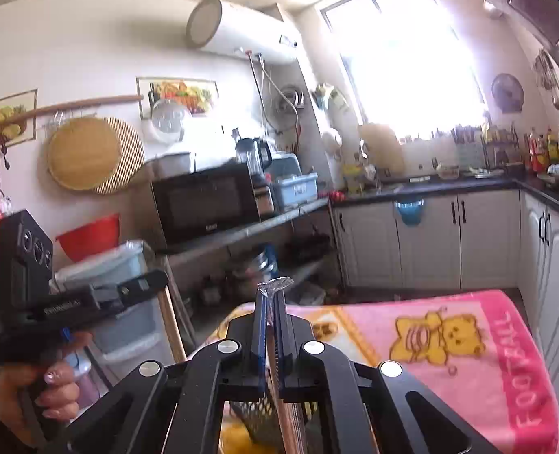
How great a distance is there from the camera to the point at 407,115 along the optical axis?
5.643 ft

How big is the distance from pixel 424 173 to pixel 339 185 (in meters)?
0.711

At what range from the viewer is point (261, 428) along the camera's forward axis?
253mm

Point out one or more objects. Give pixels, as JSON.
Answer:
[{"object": "pack", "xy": [292, 428]}, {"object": "mesh holder", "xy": [261, 420]}]

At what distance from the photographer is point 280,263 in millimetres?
1607

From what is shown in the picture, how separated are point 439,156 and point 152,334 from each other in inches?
81.99

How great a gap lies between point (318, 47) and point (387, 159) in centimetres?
125.7

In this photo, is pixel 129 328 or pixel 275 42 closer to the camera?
pixel 129 328

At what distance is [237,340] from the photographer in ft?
0.276

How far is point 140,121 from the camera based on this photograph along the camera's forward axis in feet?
3.600

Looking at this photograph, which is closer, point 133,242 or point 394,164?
point 133,242

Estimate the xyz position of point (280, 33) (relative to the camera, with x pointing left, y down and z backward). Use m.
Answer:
(-0.022, -1.427, -1.439)

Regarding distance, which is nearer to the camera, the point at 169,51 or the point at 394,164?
the point at 169,51

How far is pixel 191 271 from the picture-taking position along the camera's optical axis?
126.4cm

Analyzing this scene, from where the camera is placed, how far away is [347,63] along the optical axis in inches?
74.79

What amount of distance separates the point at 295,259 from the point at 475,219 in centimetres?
114.7

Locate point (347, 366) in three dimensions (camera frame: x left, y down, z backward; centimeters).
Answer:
(-2.1, 4.2, -6.6)

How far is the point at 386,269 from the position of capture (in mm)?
1543
